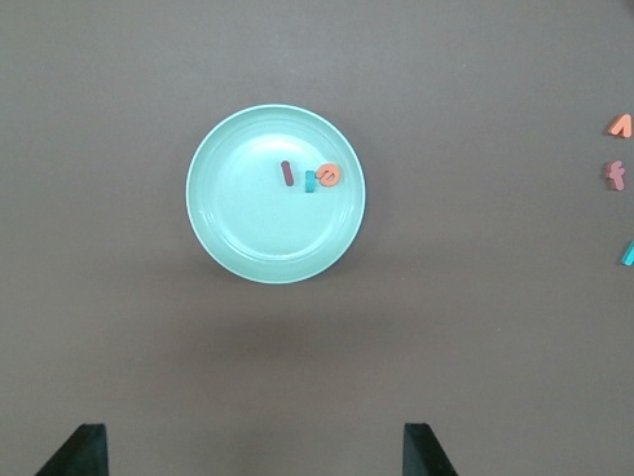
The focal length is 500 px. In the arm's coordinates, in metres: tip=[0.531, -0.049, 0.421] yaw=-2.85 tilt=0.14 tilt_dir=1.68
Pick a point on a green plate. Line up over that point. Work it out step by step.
Green plate: at (277, 233)
Going straight down, the gripper lands at: (288, 217)
Offset right in the picture ≈ -0.014 m
Offset up in the picture ≈ -0.018 m
Picture right, in the arm's axes = (cos(yaw), sin(yaw)) = (cos(-2.85), sin(-2.85)) = (-0.958, -0.287)
Picture up, in the arm's axes = (-sin(yaw), cos(yaw)) = (0.287, -0.958)
Move = offset right * picture right + offset up * picture up = -0.014 * (-0.958, -0.287) + (-0.018) * (0.287, -0.958) = (0.008, 0.021) m
Target = tip + move = (0.531, -0.049) + (0.008, 0.021) = (0.539, -0.028) m
Distance to move = sqrt(0.008^2 + 0.021^2) = 0.022 m
Lined up to begin with (within 0.02 m)? 0.022 >= 0.02, so no
